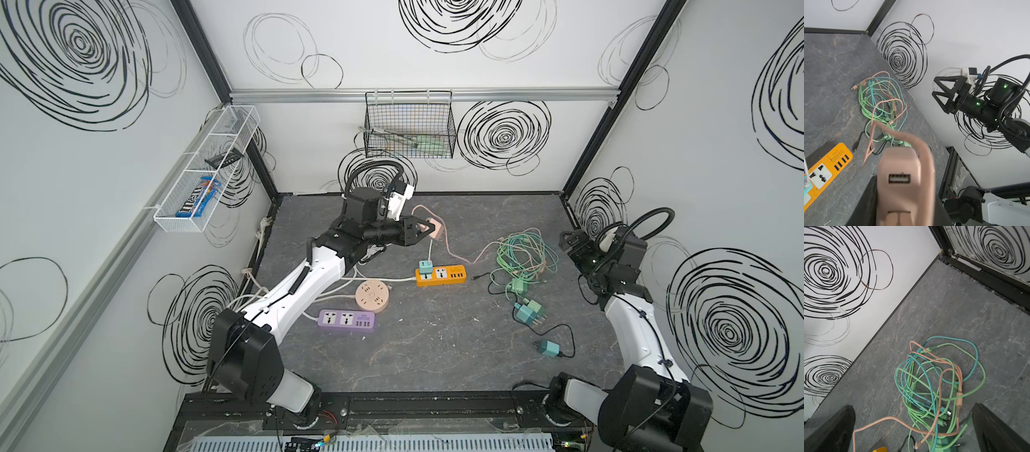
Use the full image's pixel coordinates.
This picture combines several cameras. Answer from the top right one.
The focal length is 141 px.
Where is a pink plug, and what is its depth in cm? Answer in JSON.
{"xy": [902, 176], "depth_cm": 7.8}
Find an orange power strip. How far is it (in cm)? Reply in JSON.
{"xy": [821, 170], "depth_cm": 29.4}
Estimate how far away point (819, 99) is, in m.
0.39
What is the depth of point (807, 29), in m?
0.49
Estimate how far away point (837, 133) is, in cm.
38.2
